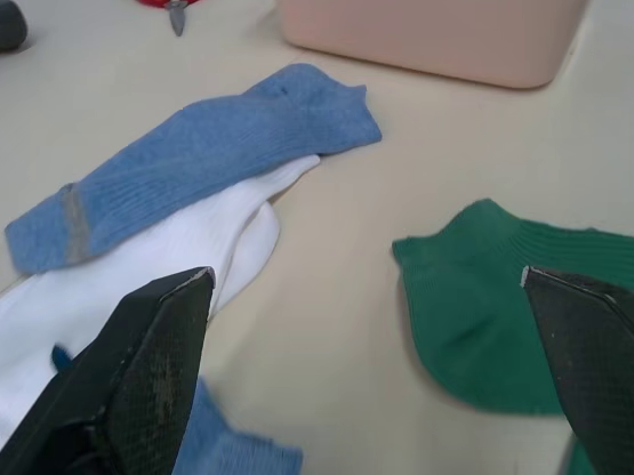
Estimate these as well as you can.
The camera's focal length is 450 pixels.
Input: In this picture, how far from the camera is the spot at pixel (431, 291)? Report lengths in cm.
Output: Around 18.0 centimeters.
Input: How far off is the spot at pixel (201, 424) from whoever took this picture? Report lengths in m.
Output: Around 0.147 meters.
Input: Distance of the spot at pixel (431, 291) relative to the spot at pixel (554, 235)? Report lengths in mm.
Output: Around 68 millimeters.
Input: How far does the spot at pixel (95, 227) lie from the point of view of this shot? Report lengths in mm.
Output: Around 215 millimeters.
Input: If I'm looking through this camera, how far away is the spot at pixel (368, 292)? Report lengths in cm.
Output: Around 19.2 centimeters.
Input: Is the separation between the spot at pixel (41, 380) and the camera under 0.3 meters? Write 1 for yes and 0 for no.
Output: 1
